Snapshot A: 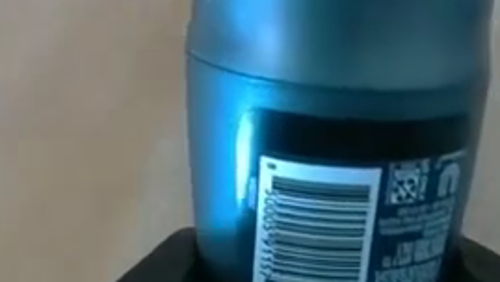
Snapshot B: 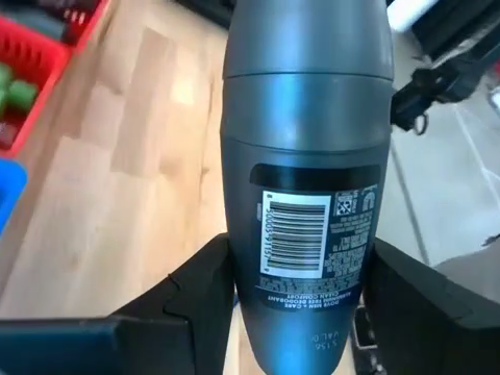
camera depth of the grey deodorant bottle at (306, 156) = 7.2 centimetres
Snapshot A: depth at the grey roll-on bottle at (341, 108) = 7.3 centimetres
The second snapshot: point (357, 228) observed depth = 8.1 centimetres
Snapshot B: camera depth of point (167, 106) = 38.3 centimetres
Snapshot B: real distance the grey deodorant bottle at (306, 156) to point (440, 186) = 312.5 centimetres
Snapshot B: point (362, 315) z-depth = 35.5 centimetres
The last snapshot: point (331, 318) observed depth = 8.8 centimetres
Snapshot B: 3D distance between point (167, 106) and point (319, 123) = 33.9 centimetres
